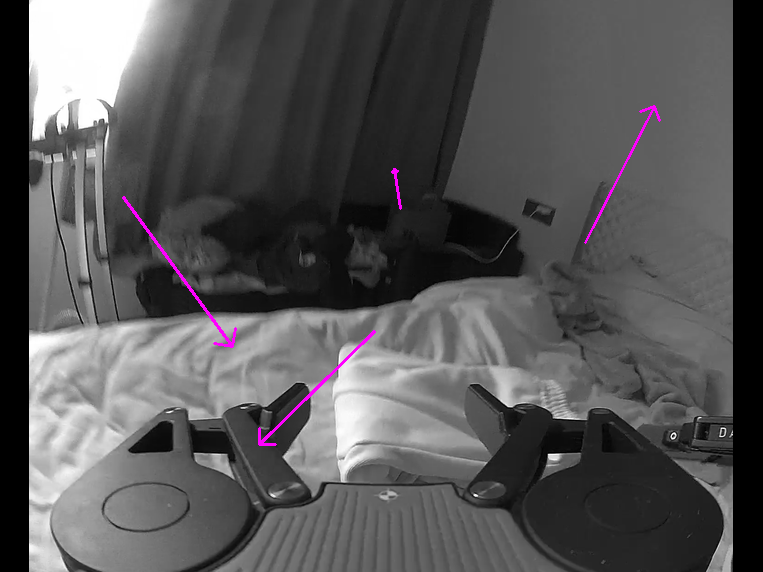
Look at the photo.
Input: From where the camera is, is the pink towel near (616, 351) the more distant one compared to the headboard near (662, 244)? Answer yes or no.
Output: no
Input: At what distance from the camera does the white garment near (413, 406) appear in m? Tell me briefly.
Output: About 0.397 metres from the camera.
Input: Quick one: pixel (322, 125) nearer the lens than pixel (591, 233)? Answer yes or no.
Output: no
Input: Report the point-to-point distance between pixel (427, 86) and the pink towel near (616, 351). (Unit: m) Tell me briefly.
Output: Roughly 1.627 metres.
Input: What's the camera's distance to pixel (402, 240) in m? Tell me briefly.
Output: Approximately 1.542 metres.
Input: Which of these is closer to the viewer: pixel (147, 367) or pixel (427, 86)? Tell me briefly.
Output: The closer one is pixel (147, 367).
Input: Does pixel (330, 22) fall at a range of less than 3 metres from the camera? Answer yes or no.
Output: yes
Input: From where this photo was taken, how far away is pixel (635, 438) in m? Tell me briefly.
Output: Maybe 0.066 metres.
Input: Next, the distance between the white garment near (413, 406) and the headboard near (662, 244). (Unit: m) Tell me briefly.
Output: approx 1.201 metres
